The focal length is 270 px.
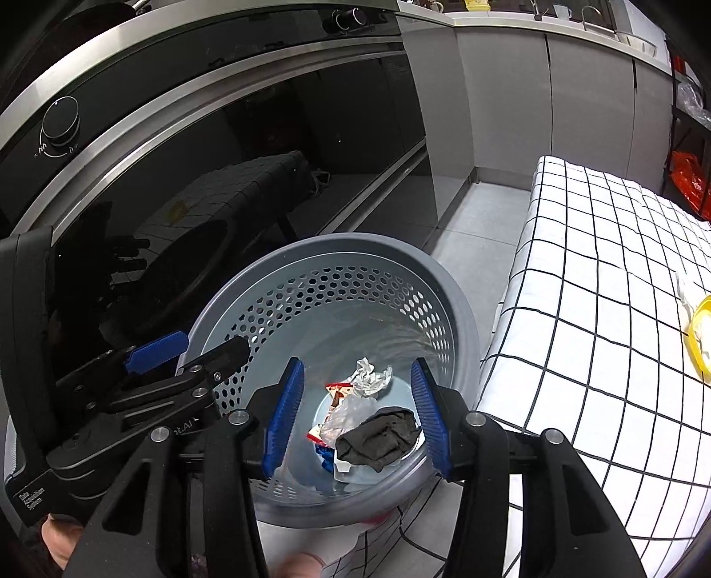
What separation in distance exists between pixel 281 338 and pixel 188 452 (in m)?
0.286

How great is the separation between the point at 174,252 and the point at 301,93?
279mm

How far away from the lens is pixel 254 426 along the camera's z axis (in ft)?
0.242

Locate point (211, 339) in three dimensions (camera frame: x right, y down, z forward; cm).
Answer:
(-15.7, 3.9, 26.3)

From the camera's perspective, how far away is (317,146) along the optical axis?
366mm

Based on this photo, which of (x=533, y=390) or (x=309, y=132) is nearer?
(x=533, y=390)

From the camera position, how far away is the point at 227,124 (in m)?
0.244

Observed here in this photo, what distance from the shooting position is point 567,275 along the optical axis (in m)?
0.198

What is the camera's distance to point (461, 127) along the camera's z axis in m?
0.817

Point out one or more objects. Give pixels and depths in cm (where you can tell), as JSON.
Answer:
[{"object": "checked tablecloth", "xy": [599, 289]}, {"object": "dark rag", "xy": [378, 437], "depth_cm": 25.7}]

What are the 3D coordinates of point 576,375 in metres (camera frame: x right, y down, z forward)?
(0.158, 0.052, 0.144)

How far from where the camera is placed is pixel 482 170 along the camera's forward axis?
1.052m

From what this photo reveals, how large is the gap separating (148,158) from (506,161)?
1.237m

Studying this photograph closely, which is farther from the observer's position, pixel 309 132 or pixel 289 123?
pixel 309 132

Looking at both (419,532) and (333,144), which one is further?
(333,144)

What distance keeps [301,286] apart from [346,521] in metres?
0.256

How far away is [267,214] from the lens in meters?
0.344

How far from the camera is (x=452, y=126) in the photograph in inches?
29.42
